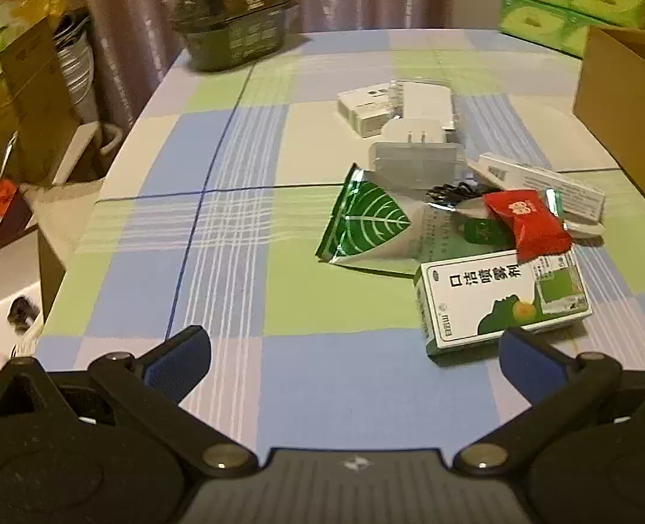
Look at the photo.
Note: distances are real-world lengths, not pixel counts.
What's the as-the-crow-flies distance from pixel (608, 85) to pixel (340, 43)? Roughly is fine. around 0.44 m
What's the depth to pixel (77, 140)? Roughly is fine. around 1.22 m
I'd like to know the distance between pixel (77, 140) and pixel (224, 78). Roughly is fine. around 0.89 m
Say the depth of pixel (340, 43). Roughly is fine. around 0.67 m
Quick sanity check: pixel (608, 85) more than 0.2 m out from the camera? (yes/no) yes
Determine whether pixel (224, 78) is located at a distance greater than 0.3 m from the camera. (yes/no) yes
